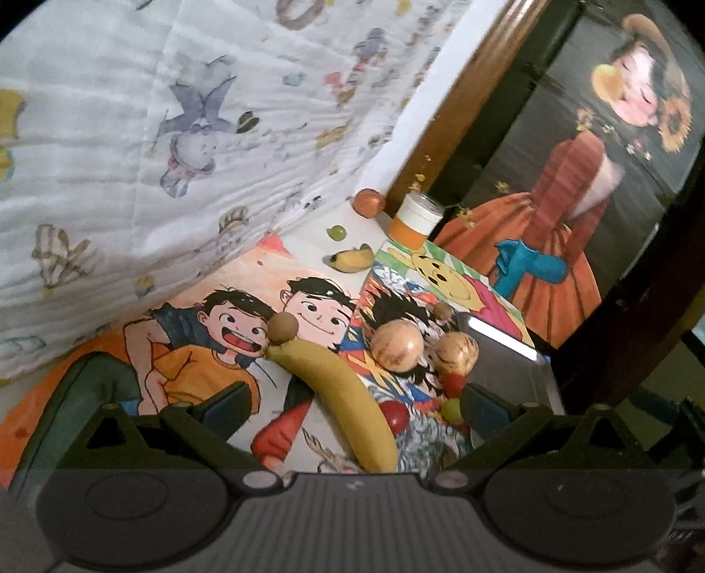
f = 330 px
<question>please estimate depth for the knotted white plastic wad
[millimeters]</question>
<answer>not in the image</answer>
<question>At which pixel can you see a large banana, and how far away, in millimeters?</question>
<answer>(x=340, y=396), 229 mm</answer>
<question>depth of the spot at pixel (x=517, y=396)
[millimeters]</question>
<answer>411 mm</answer>
